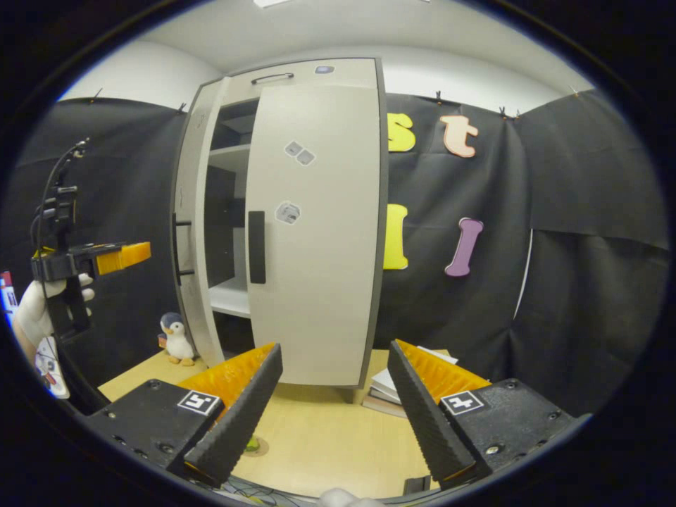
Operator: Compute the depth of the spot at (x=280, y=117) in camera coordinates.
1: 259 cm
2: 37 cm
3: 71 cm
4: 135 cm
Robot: 2
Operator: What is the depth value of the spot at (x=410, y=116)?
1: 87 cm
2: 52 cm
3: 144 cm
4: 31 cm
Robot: 1
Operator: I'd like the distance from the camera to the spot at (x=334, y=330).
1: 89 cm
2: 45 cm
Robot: 2
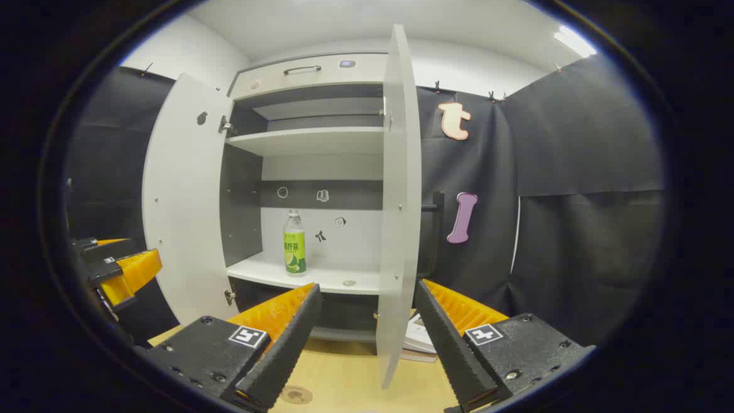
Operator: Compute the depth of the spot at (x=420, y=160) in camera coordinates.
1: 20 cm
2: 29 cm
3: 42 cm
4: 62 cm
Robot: 1
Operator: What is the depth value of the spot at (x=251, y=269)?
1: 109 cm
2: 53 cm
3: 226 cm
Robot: 2
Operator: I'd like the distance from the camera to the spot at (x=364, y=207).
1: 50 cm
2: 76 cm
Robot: 2
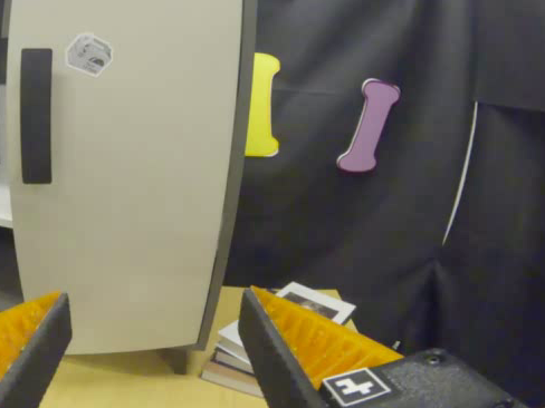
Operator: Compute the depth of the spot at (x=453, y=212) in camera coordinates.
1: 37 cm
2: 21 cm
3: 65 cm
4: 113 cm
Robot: 4
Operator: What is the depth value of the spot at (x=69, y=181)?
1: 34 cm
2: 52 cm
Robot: 1
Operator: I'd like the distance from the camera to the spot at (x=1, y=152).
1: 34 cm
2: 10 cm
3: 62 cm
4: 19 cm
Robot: 3
